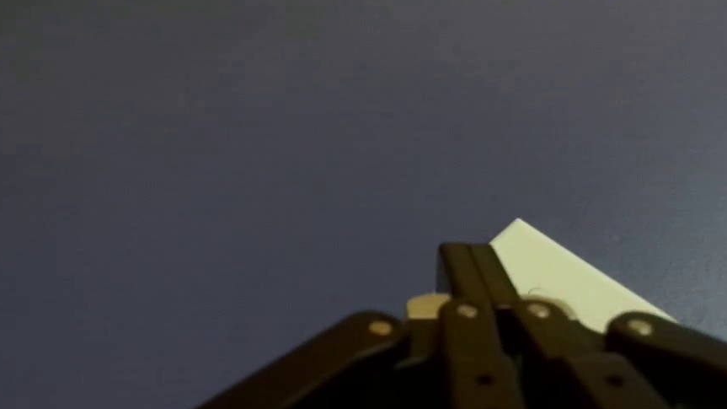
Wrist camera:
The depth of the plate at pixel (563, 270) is 250 millimetres.
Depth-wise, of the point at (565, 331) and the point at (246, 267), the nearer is the point at (565, 331).
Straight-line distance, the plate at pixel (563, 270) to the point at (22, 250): 271 millimetres.
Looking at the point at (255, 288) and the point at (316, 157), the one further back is the point at (316, 157).
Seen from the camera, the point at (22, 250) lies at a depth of 324 millimetres.
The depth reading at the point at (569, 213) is 273 millimetres.
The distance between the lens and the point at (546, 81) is 338 millimetres.
